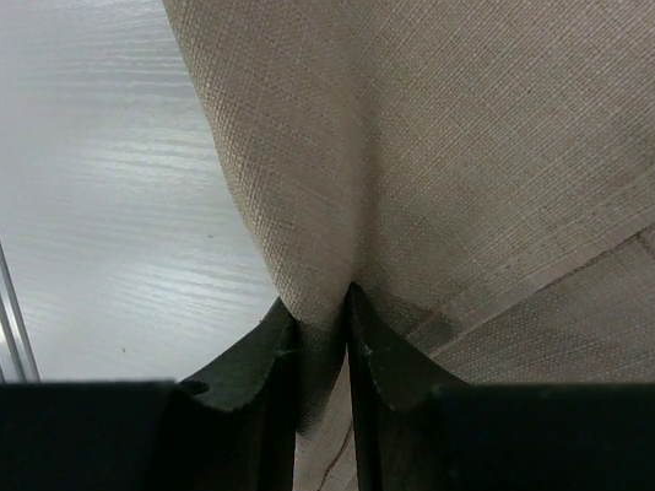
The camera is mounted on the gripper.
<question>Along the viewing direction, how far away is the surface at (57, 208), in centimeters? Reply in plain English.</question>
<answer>The distance between the lens and the surface at (57, 208) is 22.3 centimeters.</answer>
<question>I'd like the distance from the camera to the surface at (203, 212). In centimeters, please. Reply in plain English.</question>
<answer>Measured from the camera, the surface at (203, 212) is 17.5 centimeters away.</answer>
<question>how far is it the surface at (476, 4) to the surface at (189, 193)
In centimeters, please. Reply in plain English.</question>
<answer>The surface at (476, 4) and the surface at (189, 193) sit about 11.5 centimeters from each other.</answer>
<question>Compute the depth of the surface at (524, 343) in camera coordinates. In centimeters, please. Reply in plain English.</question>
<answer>From the lens, the surface at (524, 343) is about 12.0 centimeters away.</answer>
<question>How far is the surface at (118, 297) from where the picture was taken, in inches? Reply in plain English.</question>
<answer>The range from the camera to the surface at (118, 297) is 8.7 inches.</answer>
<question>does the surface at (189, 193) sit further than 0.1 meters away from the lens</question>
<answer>yes</answer>
